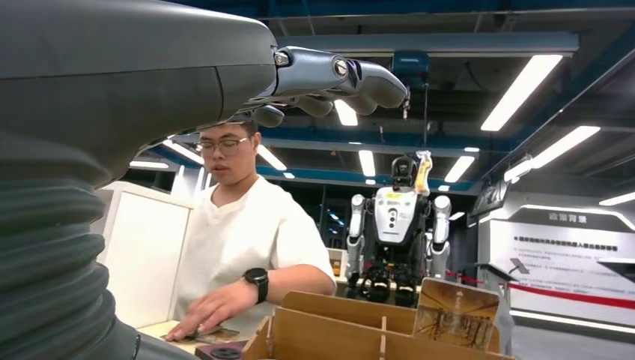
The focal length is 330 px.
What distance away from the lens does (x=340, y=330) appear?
27.6 cm

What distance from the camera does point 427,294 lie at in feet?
0.808

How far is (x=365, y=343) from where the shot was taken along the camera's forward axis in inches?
10.52

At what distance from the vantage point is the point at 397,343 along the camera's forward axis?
0.258 metres
